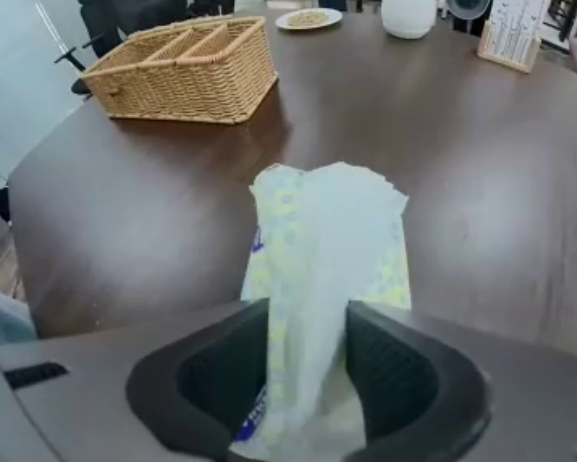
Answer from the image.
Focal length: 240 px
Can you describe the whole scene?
A gripper with dark jaws is in the foreground, holding a whitish packet with yellow patterning and bits of blue print. Beyond it is a dark, shiny table with a divided wicker basket on the left, a plate of food and a white rounded object at the back, and a small printed stand on the right. A black office chair can be seen behind the table.

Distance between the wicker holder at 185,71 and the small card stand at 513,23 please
The Euclidean distance from the wicker holder at 185,71 to the small card stand at 513,23 measures 51.0 cm.

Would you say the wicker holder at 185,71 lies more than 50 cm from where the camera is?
No.

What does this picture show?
A gripper holds a pale, yellow-patterned packet over a dark brown table, with a wicker basket and a few other items farther back.

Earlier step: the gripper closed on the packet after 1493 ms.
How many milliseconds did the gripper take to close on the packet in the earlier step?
It took 1493 ms.

